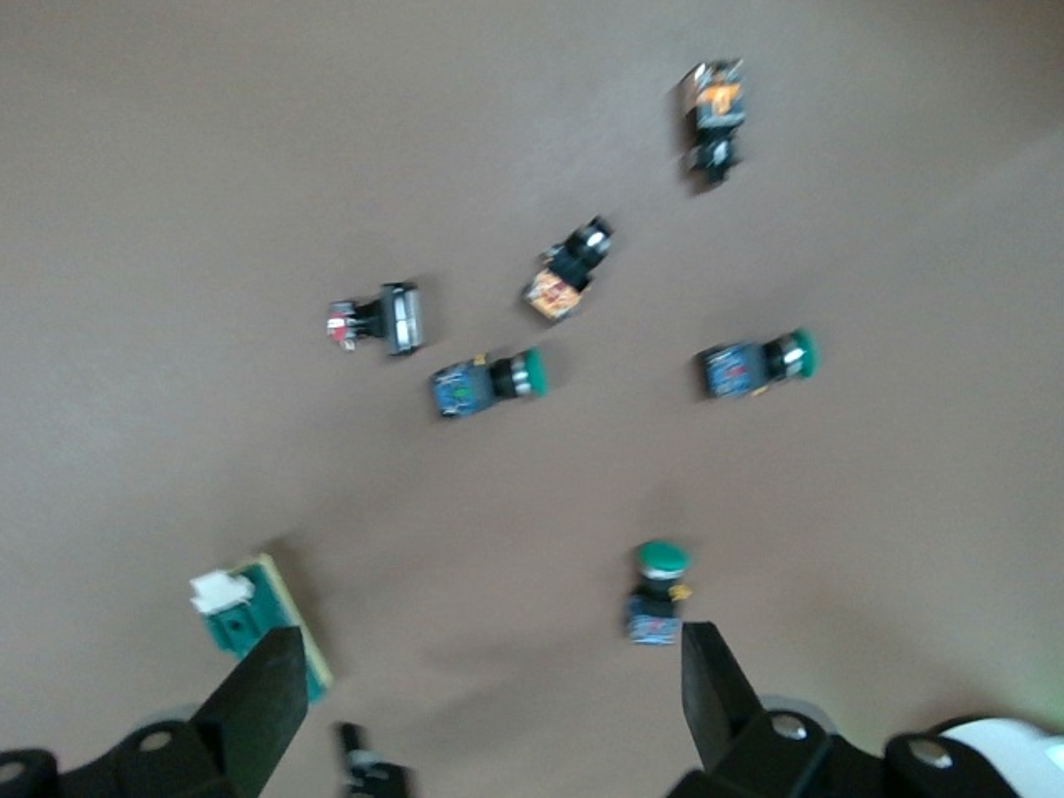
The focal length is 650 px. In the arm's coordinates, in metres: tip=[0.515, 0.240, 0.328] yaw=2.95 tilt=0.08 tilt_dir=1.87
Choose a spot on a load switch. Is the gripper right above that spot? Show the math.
Load switch: at (463, 389)
Spot straight below the gripper: (501, 401)
Gap right in the picture ≈ -0.026 m
Gap up in the picture ≈ 0.013 m
Picture right, in the arm's axes = (cos(yaw), sin(yaw)) = (cos(2.95), sin(2.95)) = (-0.982, 0.190)
Picture up, in the arm's axes = (-sin(yaw), cos(yaw)) = (-0.190, -0.982)
Move = gap right × picture right + gap up × picture up = -0.026 × (-0.982, 0.190) + 0.013 × (-0.190, -0.982) = (0.023, -0.018) m
New position = tip + move = (0.515, 0.240) + (0.023, -0.018) = (0.538, 0.222) m
Distance to move = √(0.023² + (-0.018)²) = 0.029 m
Lined up (within 0.02 m)? 0.029 ≥ 0.02, so no
